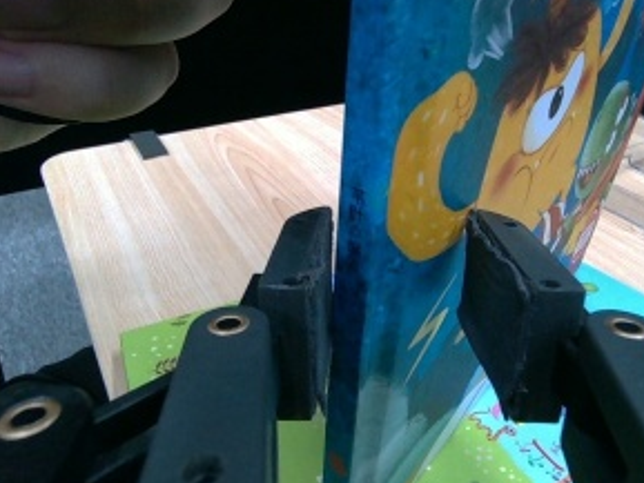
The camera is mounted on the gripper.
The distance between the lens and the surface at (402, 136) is 71 millimeters.
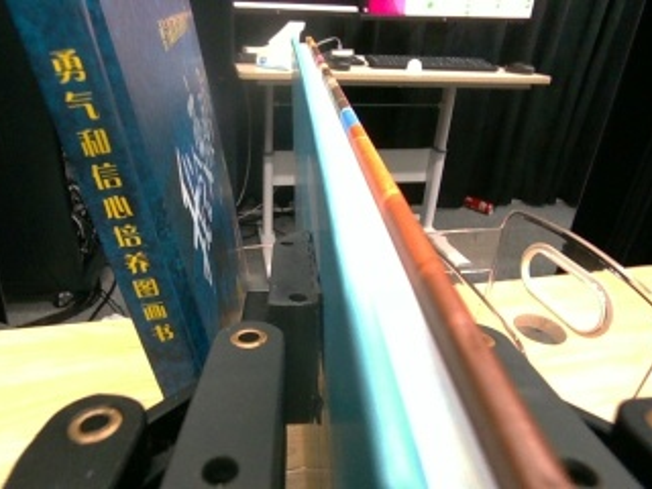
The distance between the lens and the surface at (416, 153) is 1959 millimeters.
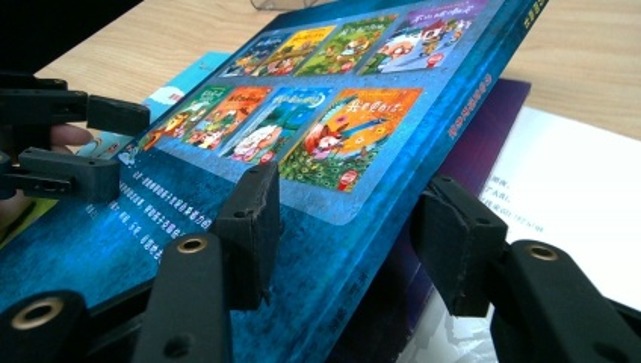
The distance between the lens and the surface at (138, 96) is 330 millimeters.
